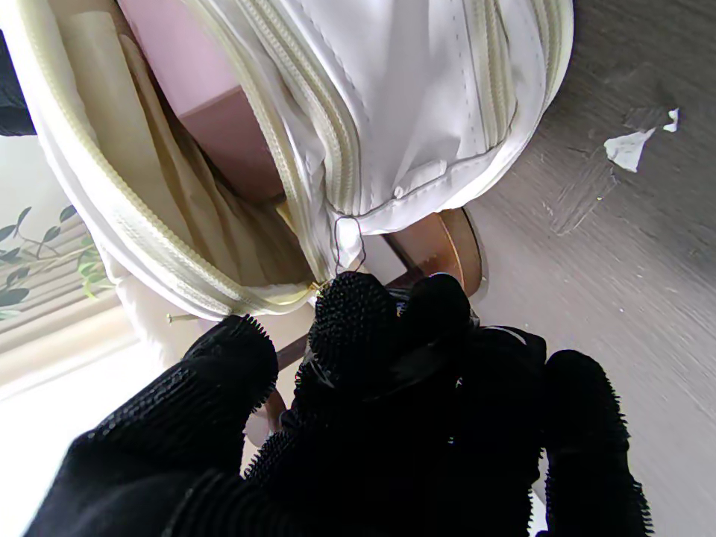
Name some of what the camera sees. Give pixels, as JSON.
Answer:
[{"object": "pink block", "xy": [215, 112]}, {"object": "pouch", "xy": [305, 135]}]

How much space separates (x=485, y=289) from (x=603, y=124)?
13.9cm

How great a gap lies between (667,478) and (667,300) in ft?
0.34

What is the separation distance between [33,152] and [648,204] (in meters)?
0.93

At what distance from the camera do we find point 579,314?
17.7 centimetres

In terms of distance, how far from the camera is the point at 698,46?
90 millimetres

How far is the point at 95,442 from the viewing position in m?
0.08

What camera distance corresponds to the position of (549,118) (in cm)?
13.7

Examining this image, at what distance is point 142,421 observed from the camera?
0.08 metres

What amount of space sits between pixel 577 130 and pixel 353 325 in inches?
3.75

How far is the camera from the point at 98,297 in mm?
599

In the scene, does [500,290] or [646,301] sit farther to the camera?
[500,290]

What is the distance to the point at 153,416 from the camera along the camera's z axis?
8.5 cm

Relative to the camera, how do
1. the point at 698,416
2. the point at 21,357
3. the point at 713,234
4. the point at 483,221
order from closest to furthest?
the point at 713,234 < the point at 698,416 < the point at 483,221 < the point at 21,357

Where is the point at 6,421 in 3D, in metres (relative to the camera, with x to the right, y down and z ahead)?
(-0.442, 0.191, 0.495)

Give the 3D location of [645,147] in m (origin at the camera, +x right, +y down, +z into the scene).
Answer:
(0.079, -0.033, 0.113)

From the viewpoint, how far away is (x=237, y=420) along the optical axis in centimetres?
9.8

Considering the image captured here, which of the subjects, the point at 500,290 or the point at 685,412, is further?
the point at 500,290
